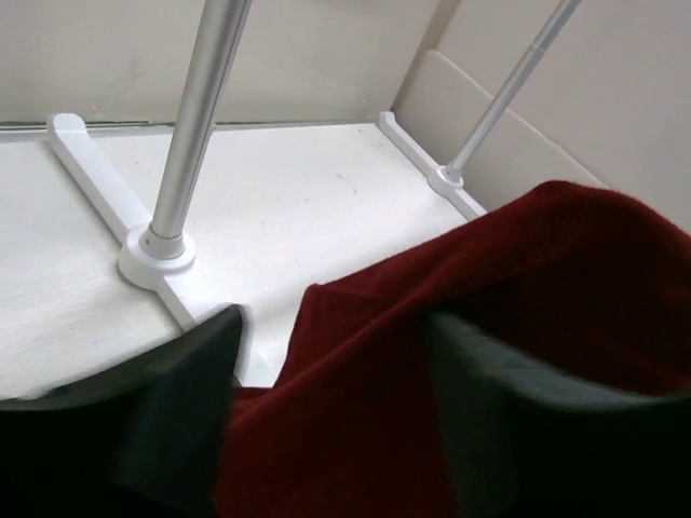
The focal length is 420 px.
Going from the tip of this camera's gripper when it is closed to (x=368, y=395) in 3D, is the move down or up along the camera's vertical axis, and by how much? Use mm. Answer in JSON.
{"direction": "down", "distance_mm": 26}

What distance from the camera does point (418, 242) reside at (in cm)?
59.0

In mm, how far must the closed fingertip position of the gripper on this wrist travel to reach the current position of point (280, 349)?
234

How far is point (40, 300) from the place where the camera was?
0.304 m

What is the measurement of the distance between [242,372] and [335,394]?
0.651ft

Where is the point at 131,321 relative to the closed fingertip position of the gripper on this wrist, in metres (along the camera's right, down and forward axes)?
(-0.162, 0.027, 0.175)

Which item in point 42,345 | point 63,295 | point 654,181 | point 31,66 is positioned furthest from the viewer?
point 654,181

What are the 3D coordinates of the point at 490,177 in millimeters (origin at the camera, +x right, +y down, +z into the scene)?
(271, -167, 804)

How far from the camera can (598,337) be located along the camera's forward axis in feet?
0.388

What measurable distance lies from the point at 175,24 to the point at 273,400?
18.61 inches

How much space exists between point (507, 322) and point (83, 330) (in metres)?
0.300

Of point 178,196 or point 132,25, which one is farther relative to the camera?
point 132,25

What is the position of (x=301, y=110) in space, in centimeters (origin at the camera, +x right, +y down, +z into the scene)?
(-7.7, -25.6, 69.7)

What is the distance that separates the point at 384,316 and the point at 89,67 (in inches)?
18.18

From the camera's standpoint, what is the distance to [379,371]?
5.32 inches

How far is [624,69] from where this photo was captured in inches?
24.90

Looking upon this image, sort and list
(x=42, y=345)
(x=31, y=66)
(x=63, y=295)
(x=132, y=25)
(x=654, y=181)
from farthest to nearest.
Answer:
(x=654, y=181)
(x=132, y=25)
(x=31, y=66)
(x=63, y=295)
(x=42, y=345)

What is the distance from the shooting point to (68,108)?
1.450ft

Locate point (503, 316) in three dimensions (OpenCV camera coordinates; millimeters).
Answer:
(46, 15, 125)

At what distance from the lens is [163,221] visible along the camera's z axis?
32.6 cm

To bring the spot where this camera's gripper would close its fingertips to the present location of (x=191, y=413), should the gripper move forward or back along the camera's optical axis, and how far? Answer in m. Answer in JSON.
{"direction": "back", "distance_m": 0.051}

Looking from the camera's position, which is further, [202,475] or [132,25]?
[132,25]

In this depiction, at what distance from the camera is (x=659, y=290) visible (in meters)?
0.110

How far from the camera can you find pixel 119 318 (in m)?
0.321

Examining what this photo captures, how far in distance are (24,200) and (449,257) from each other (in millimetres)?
383

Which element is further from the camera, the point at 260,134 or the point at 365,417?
the point at 260,134

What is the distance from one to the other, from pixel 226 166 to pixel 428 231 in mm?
296
